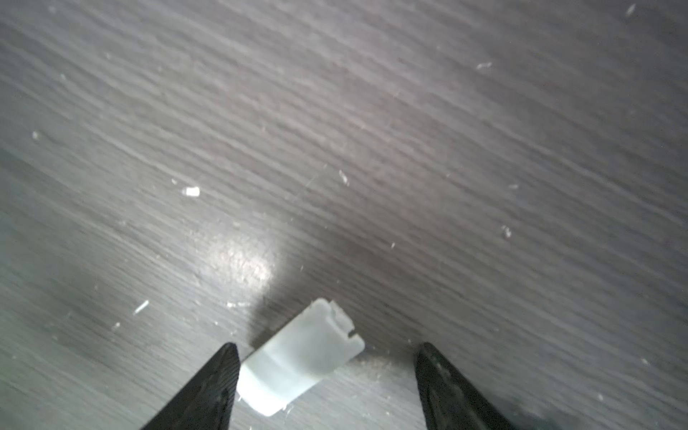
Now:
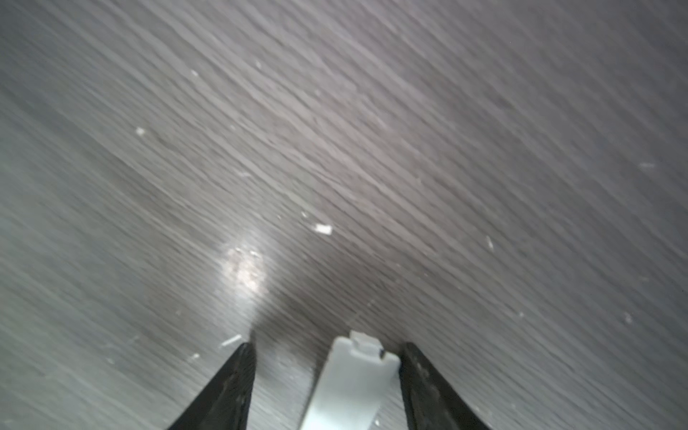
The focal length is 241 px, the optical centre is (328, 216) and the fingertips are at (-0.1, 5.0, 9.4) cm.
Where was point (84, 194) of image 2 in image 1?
[8, 197]
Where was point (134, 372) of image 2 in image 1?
[75, 345]
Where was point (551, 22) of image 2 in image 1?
out of view
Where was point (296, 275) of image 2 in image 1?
[179, 237]
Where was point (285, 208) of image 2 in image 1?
[157, 178]
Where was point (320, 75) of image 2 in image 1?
[158, 52]
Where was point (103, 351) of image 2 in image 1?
[47, 329]
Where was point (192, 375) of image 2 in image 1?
[118, 342]
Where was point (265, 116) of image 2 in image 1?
[123, 100]
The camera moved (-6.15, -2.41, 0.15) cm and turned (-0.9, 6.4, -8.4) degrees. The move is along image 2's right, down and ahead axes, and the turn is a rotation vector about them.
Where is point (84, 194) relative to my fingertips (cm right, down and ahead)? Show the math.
Match in image 1: (8, 197)
Lens distortion: small
Corrected for the turn = (8, 197) rotated by (0.9, -6.4, 8.4) degrees = (-73, 132)
Shift in x = -73 - 84 = -157 px
Pixels from centre = -73 - 328 = -401 px
Depth = (focal length * move right - pixels from centre * move ahead) / shift = (241 * (-6.15) - (-401) * 0.15) / (-157) = (-1482.15 - (-60.15)) / (-157) = -1422 / (-157) = 9.1 cm
Right of the camera = (x - centre x) * depth / focal length = (84 - 328) * 9.1 / 241 = -9.2 cm
Down from the camera = (y - centre y) * depth / focal length = (194 - 216) * 9.1 / 241 = -0.8 cm
From the fingertips = (right, down, depth) - fingertips = (-9.2, -0.8, 9.1) - (-0.1, 5.0, 9.4) = (-9.1, -5.8, -0.3) cm
If I closed now, would that point be between the fingertips? no
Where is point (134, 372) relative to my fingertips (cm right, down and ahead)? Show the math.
Match in image 1: (75, 345)
Lens distortion: small
Corrected for the turn = (75, 345) rotated by (0.9, -6.4, 8.4) degrees = (-6, 313)
Shift in x = -6 - 134 = -140 px
Pixels from centre = -6 - 328 = -334 px
Depth = (focal length * move right - pixels from centre * move ahead) / shift = (241 * (-6.15) - (-334) * 0.15) / (-140) = (-1482.15 - (-50.1)) / (-140) = -1432.05 / (-140) = 10.2 cm
Right of the camera: about -8.2 cm
Down from the camera: about 6.2 cm
From the fingertips = (right, down, depth) - fingertips = (-8.2, 6.2, 10.2) - (-0.1, 5.0, 9.4) = (-8.1, 1.2, 0.8) cm
If I closed now, would that point be between the fingertips? no
